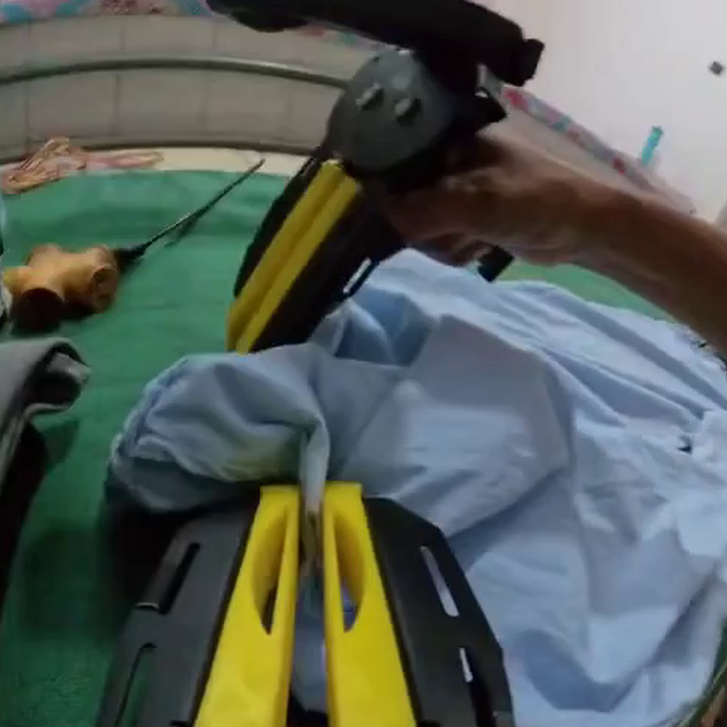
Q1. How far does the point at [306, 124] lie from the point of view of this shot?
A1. From the viewpoint of this photo, the point at [306, 124] is 1.256 m away.

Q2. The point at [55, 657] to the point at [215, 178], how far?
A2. Between the point at [55, 657] and the point at [215, 178], the distance is 0.635 m.

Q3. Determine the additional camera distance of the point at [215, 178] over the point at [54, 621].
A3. In this image, the point at [215, 178] is behind the point at [54, 621] by roughly 0.460 m.

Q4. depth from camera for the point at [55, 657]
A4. The distance from the camera to the point at [55, 657] is 0.129 m.

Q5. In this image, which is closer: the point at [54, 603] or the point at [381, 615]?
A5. Of the two, the point at [54, 603] and the point at [381, 615], the one nearest the camera is the point at [381, 615].

